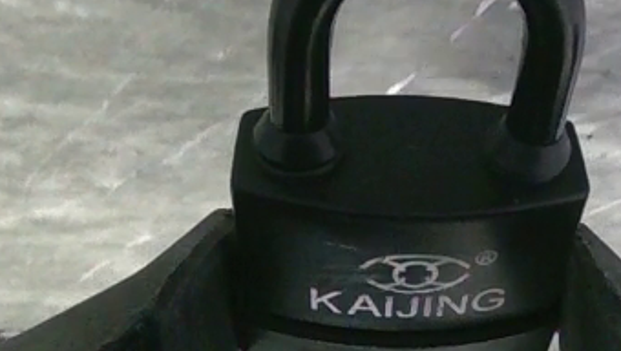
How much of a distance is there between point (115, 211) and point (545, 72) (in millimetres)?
189

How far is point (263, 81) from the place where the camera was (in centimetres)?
21.1

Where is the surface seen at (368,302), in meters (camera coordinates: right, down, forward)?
(0.009, 0.019, 0.119)

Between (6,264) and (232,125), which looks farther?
(6,264)

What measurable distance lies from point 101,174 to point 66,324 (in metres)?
0.152

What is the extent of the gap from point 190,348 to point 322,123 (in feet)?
0.115

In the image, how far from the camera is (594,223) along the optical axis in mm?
318

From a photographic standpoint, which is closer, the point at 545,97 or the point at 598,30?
the point at 545,97

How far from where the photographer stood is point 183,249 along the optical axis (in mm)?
126

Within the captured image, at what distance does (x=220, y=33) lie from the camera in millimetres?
193

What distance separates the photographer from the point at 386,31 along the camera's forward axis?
196 mm

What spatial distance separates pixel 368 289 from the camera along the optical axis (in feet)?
0.388

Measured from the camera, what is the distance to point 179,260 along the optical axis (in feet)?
0.399

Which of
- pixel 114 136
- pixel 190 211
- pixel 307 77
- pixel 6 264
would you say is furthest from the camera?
pixel 6 264

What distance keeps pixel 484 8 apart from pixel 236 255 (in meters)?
0.098

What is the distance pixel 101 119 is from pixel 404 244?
0.130m

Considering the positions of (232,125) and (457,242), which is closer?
(457,242)

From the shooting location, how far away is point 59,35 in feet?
0.620

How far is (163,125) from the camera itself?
0.225 meters

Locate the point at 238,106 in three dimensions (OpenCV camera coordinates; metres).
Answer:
(-0.019, -0.019, 0.221)

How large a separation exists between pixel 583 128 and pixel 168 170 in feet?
0.429

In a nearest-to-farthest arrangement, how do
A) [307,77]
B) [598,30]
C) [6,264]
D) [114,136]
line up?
[307,77] → [598,30] → [114,136] → [6,264]

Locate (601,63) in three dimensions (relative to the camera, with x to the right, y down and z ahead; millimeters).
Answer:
(83, -32, 215)
